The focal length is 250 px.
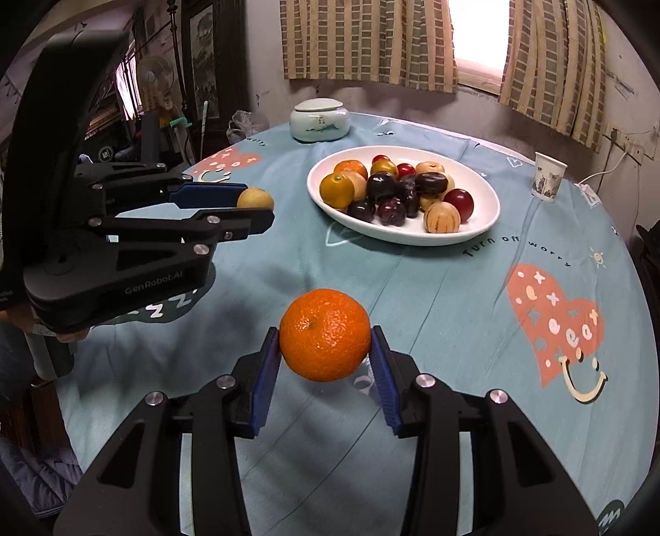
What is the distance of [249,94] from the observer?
4.439 ft

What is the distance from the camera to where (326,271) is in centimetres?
23.7

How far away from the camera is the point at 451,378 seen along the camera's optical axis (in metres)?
0.159

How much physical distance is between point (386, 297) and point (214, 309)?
0.152 meters

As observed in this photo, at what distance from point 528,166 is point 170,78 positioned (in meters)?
2.301

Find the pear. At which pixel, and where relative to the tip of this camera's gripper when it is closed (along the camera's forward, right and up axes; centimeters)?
(256, 199), offset (2.5, -4.6, 8.1)

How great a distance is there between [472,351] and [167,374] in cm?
24.7

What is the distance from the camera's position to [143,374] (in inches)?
6.29

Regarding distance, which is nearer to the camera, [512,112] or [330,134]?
[330,134]

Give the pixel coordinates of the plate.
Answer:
(487, 215)

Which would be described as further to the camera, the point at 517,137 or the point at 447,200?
the point at 517,137

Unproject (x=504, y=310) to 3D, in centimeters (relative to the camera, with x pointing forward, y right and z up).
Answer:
(19.1, 16.4, -3.8)

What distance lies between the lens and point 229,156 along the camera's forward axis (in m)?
0.459

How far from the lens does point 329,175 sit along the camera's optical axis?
0.809ft

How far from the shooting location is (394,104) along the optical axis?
3.192ft

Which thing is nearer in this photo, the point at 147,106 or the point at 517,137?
the point at 517,137

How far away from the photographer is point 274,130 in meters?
0.562

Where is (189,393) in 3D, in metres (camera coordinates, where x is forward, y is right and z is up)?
(0.154, -0.104, -0.094)

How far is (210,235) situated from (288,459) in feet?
0.460
